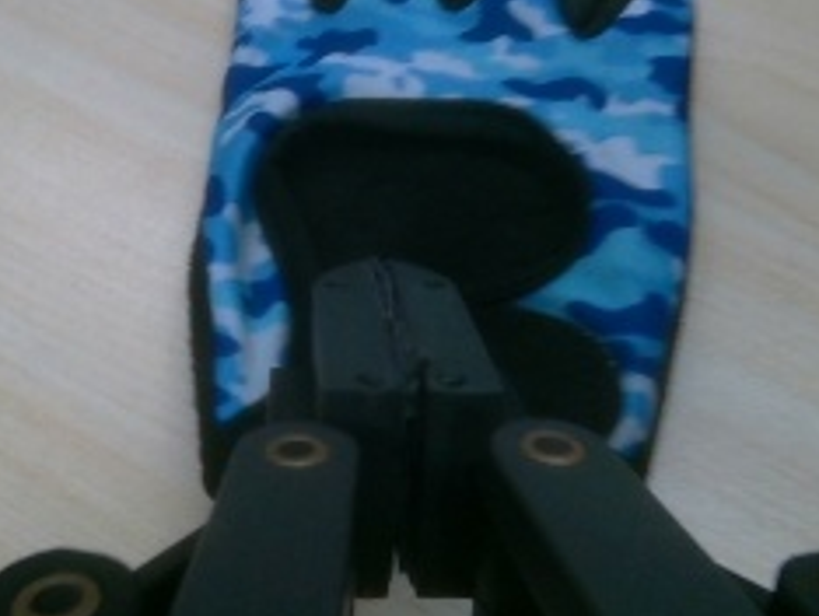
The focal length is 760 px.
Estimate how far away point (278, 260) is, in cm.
12.0
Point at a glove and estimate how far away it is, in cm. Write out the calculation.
Location: (453, 127)
Edges: (209, 199), (688, 207)
Size in the image = √((688 - 209)² + (207 - 199)²) = 479 px
True size ≈ 8.7 cm
Distance from the camera = focal length × true size / size in the image = 760 × 8.7 / 479 = 13.8 cm
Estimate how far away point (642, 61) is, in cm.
15.2
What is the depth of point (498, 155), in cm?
14.4
